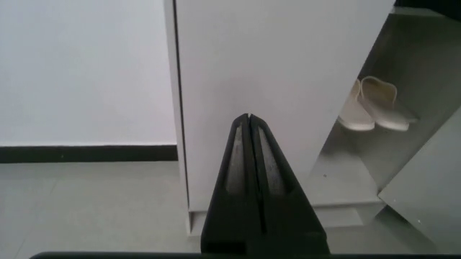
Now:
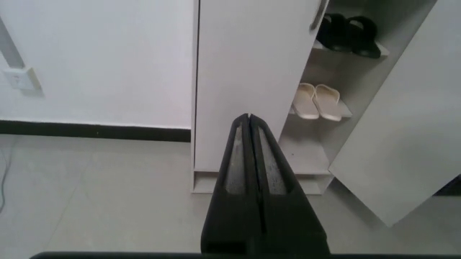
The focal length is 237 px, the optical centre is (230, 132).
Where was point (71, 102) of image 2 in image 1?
[18, 118]
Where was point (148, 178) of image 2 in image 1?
[128, 217]
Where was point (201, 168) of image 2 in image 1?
[198, 208]
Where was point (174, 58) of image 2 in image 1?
[151, 49]
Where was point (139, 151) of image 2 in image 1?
[117, 177]
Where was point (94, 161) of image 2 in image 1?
[55, 196]
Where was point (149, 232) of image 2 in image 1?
out of view
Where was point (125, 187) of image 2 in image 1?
[95, 232]
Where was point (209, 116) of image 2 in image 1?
[202, 139]
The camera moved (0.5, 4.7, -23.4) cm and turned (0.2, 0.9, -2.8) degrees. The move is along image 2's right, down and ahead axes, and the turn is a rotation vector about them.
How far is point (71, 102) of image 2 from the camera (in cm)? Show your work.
In image 1: (18, 118)
Lens distortion: small
Corrected for the turn = (18, 118) rotated by (-0.2, -0.9, 2.8) degrees = (12, 108)
Shift in x = 12 − 71 = -59 px
Pixels from centre = 12 − 230 = -218 px
Depth = (focal length × move right − pixels from centre × move ahead) / shift = (237 × 0.5 − (-218) × (-23.4)) / (-59) = (118.5 − 5101.2) / (-59) = -4982.7 / (-59) = 84.5 cm
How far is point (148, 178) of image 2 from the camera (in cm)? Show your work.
In image 1: (128, 217)
Lens distortion: small
Corrected for the turn = (128, 217) rotated by (-0.2, -0.9, 2.8) degrees = (119, 213)
Shift in y = 213 − 178 = 35 px
Pixels from centre = 213 − 132 = 81 px
Depth = (focal length × move down − pixels from centre × move ahead) / shift = (237 × 4.7 − 81 × (-23.4)) / 35 = (1113.9 − (-1895.4)) / 35 = 3009.3 / 35 = 86.0 cm
